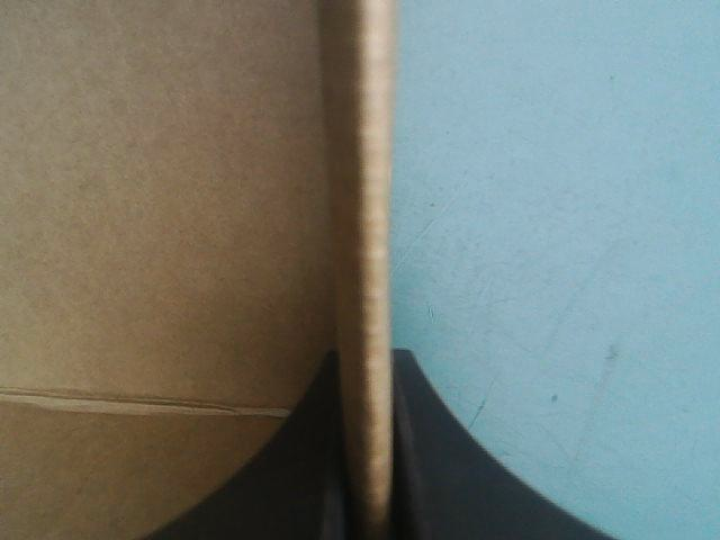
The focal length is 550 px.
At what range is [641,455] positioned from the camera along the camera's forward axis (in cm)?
28.3

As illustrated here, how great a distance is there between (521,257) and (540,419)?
3.25 inches

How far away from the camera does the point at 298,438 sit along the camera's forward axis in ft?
0.28

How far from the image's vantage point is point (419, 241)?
0.29m

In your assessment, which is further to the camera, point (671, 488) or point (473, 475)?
point (671, 488)

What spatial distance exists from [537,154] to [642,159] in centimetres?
5.6

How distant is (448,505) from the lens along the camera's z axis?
0.07m

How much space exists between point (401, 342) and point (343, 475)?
0.21m

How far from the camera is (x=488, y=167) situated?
29.2 centimetres

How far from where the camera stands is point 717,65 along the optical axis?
0.30 meters

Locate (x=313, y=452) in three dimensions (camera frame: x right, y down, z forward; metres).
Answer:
(-0.006, 0.030, 0.079)

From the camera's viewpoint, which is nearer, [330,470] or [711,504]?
[330,470]

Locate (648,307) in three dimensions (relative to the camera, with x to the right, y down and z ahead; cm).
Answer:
(14.9, 3.3, 28.9)

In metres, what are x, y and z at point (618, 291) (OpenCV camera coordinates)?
(0.134, 0.025, 0.289)

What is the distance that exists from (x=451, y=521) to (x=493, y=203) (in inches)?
9.53

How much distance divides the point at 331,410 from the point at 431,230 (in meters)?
0.20

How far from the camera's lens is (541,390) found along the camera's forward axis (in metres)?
0.28

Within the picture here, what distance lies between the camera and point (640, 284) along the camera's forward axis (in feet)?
0.95

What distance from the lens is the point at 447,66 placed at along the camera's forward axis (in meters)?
0.29

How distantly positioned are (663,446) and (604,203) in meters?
0.13
